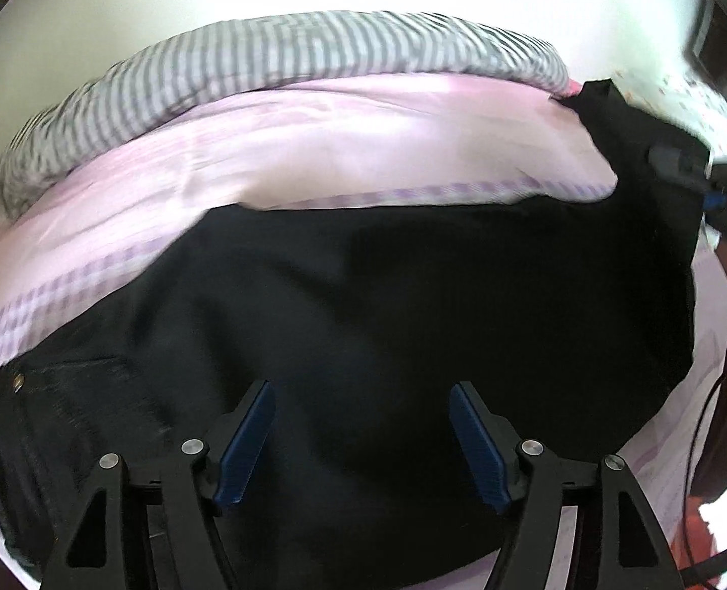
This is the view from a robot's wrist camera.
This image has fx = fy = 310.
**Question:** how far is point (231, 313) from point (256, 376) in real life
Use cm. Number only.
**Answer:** 4.1

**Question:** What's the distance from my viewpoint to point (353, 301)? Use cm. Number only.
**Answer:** 17.5

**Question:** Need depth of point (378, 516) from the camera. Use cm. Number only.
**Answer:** 12.0

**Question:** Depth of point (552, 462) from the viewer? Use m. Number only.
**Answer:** 0.063

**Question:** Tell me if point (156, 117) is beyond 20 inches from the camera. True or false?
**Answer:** false

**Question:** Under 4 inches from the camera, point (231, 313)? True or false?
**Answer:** false

